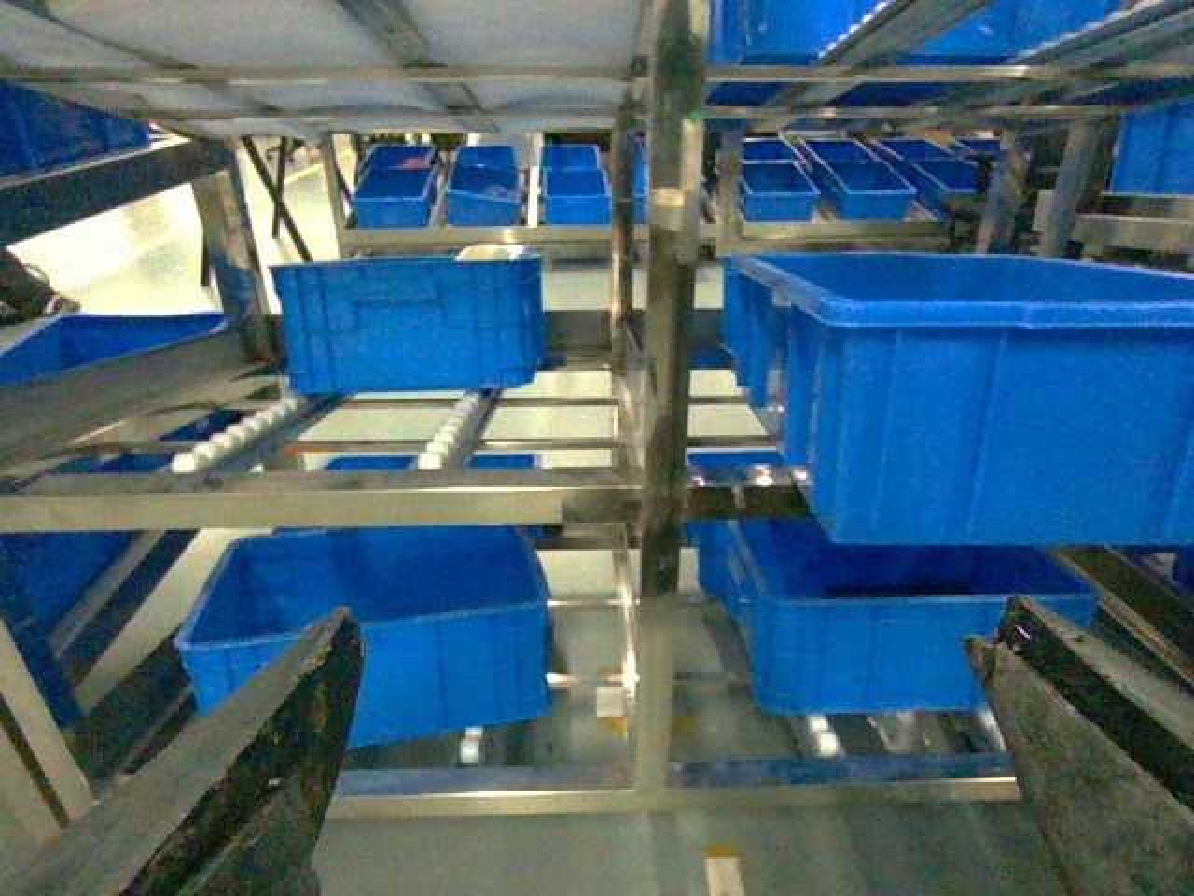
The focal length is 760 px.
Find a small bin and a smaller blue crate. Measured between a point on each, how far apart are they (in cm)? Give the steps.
Small bin: pixel (860, 630), depth ≈ 93.8 cm
Smaller blue crate: pixel (454, 635), depth ≈ 90.7 cm
Gap in the image plane ≈ 49.6 cm
Depth gap = 93.8 − 90.7 = 3.1 cm
Straight-line distance = √(gap in the image plane² + depth gap²) = √(49.6² + 3.1²) = 49.7 cm
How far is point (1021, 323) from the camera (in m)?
0.461
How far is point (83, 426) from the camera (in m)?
0.907
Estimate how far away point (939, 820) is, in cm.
114.6
